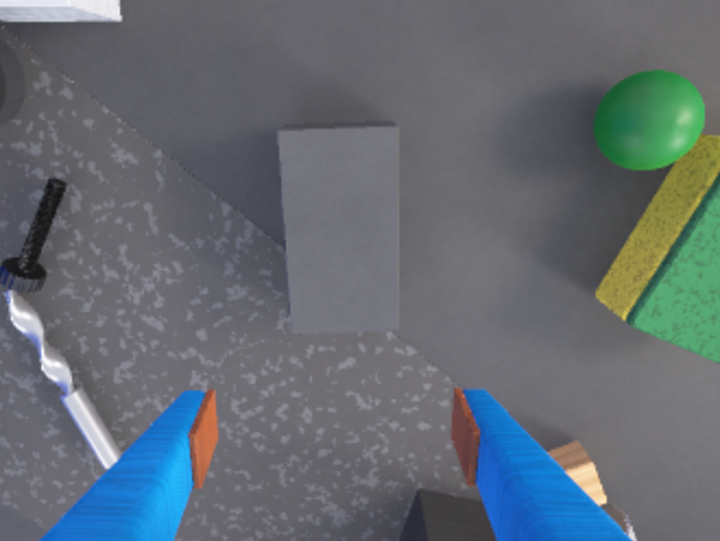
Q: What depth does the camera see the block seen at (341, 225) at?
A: 223 mm.
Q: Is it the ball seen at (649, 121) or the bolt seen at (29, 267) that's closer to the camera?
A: The ball.
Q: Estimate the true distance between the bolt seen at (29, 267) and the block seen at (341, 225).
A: 148 mm.
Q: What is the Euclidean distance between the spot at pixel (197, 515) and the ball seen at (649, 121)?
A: 300 mm.
